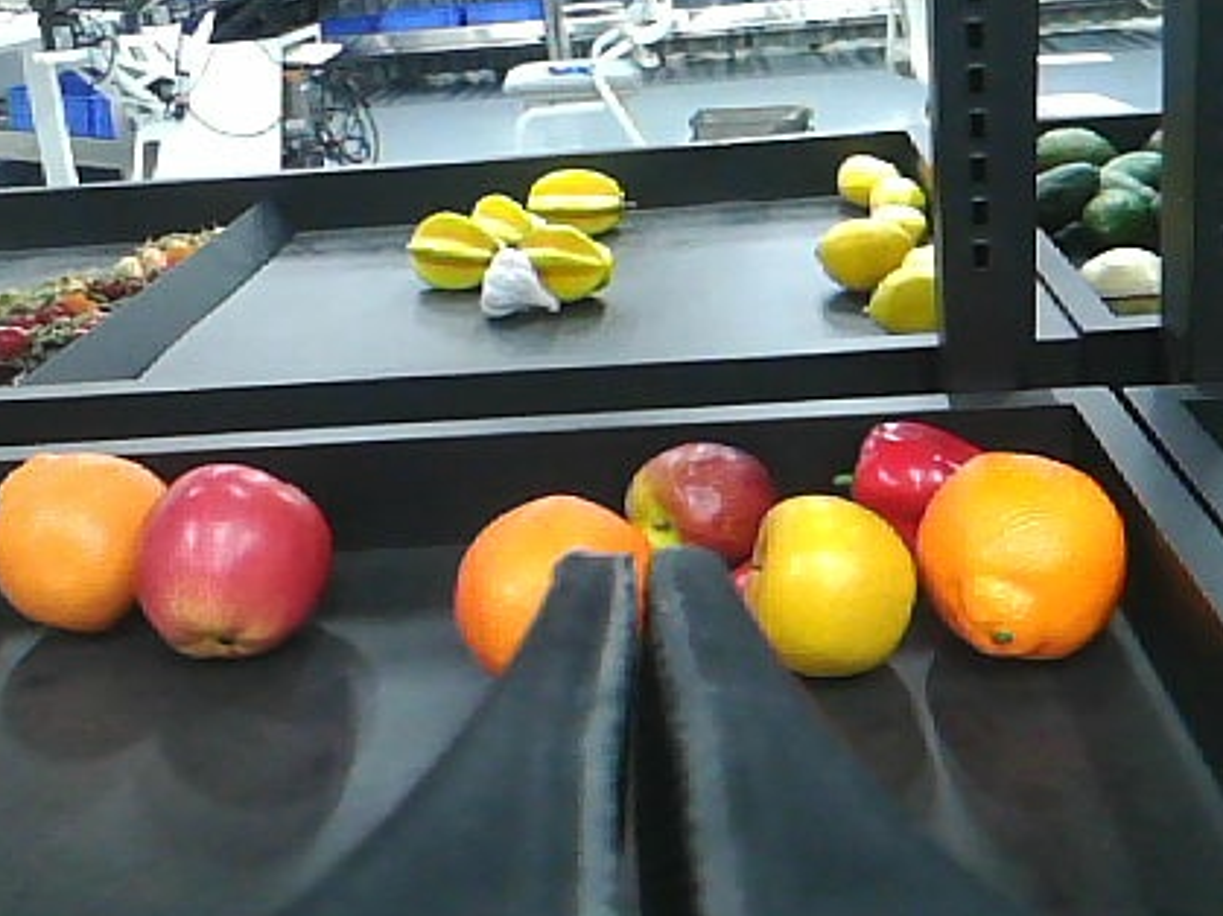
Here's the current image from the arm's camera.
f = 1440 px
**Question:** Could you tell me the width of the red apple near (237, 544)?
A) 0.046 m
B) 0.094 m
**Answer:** B

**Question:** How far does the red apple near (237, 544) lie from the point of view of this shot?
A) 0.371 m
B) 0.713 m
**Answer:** B

